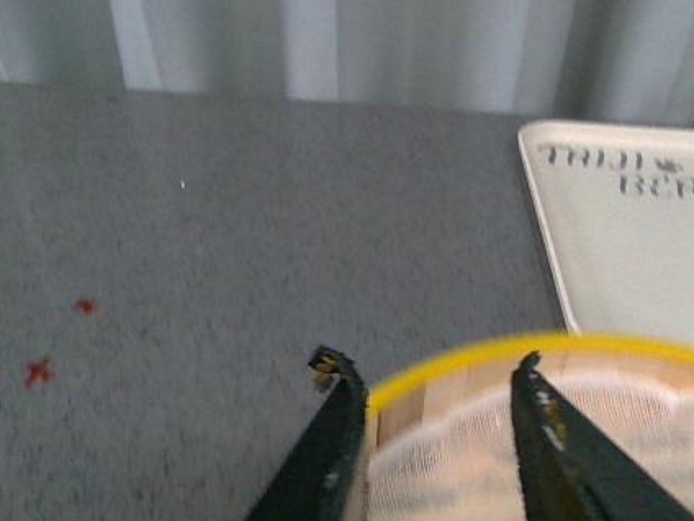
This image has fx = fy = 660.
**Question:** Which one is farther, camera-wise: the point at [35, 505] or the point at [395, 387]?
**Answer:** the point at [35, 505]

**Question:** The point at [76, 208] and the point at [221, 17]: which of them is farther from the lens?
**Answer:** the point at [221, 17]

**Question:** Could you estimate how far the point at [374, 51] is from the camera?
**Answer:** about 548 mm

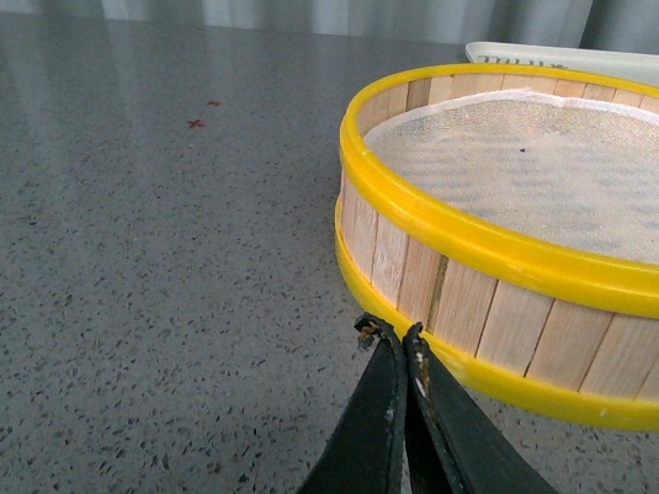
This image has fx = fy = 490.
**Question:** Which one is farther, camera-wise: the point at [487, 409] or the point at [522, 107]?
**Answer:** the point at [522, 107]

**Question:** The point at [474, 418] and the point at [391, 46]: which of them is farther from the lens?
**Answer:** the point at [391, 46]

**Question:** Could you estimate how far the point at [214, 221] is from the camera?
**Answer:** about 265 mm

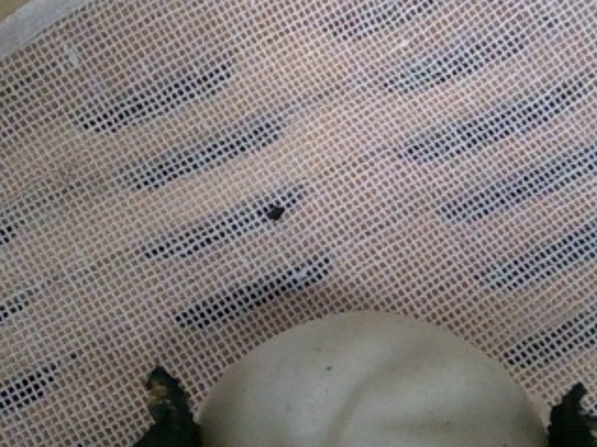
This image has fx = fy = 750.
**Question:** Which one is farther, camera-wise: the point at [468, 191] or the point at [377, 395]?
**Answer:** the point at [468, 191]

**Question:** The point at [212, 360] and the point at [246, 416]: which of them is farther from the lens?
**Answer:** the point at [212, 360]

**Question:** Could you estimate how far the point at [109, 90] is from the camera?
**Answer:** about 128 mm

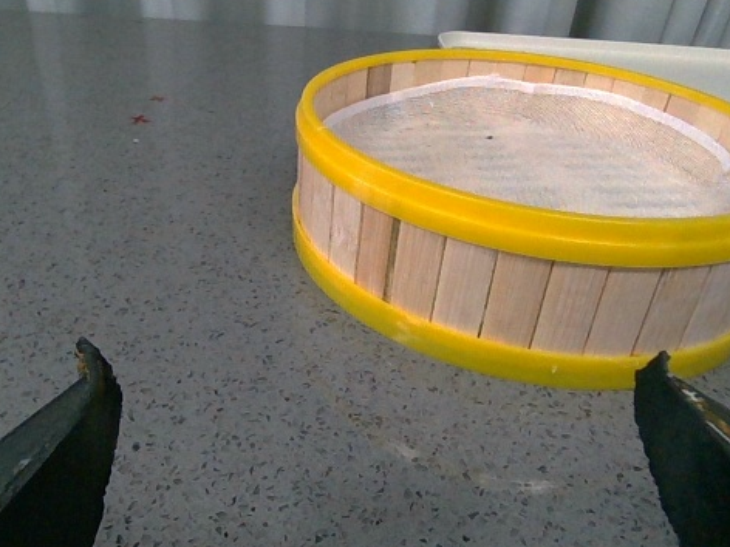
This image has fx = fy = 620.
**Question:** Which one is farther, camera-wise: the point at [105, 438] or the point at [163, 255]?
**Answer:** the point at [163, 255]

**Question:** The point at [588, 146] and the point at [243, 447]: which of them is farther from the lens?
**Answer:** the point at [588, 146]

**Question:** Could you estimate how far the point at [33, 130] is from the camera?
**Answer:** about 382 mm

